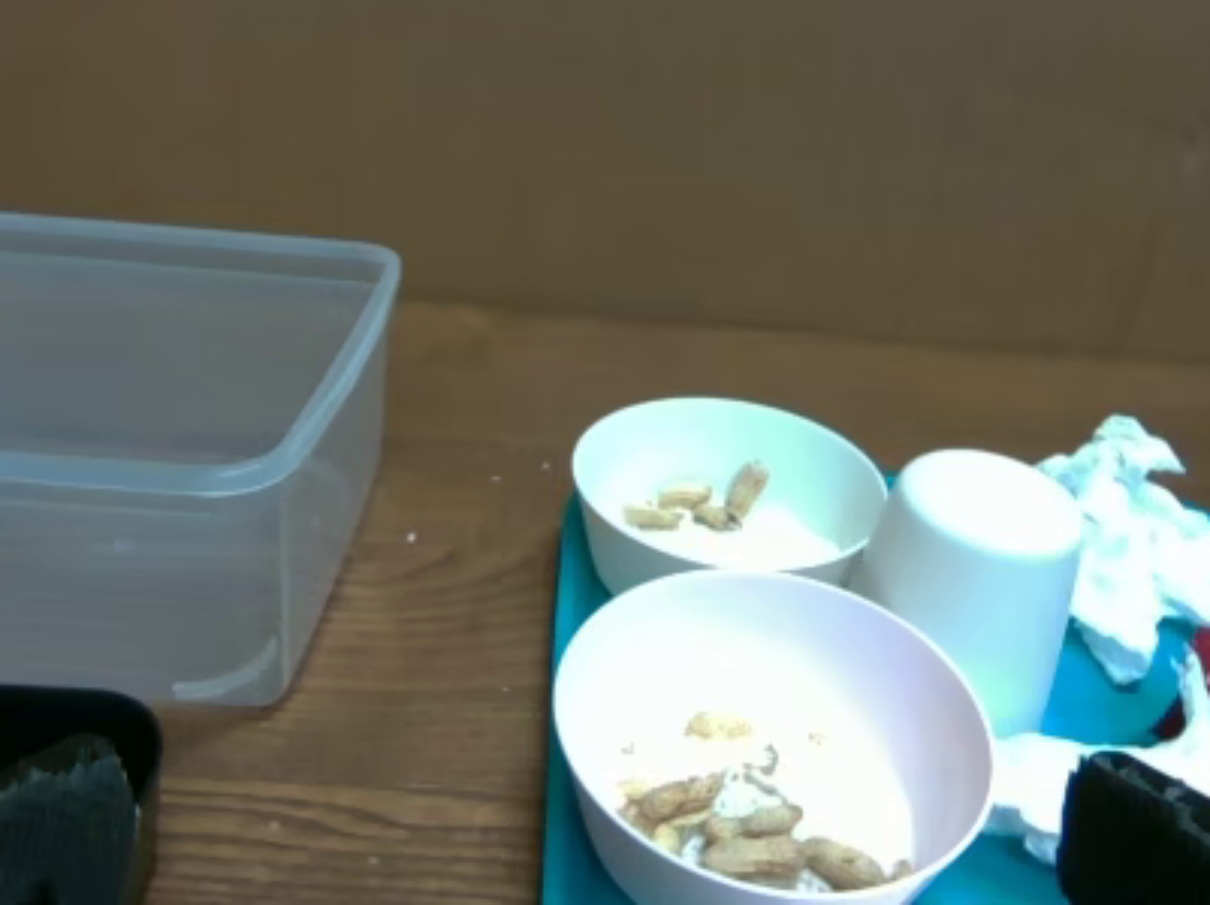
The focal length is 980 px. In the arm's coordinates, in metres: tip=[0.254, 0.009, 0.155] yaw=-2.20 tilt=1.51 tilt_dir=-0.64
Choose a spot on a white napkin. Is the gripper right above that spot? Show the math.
White napkin: pixel (1163, 571)
Going straight down, the gripper lands: below the image
Gap right in the image ~ 0.236 m
Gap up in the image ~ 0.243 m
Image right, in the arm's axes = (cos(yaw), sin(yaw)) = (cos(-2.20), sin(-2.20)) = (-0.589, -0.808)
Image up, in the arm's axes = (-sin(yaw), cos(yaw)) = (0.808, -0.589)
Move = gap right * image right + gap up * image up = 0.236 * (-0.589, -0.808) + 0.243 * (0.808, -0.589) = (0.057, -0.334) m
Goal = tip + move = (0.254, 0.009) + (0.057, -0.334) = (0.311, -0.325) m
Distance to move = sqrt(0.057**2 + (-0.334)**2) = 0.339 m
Lined up (within 0.02 m)? 0.339 >= 0.02, so no
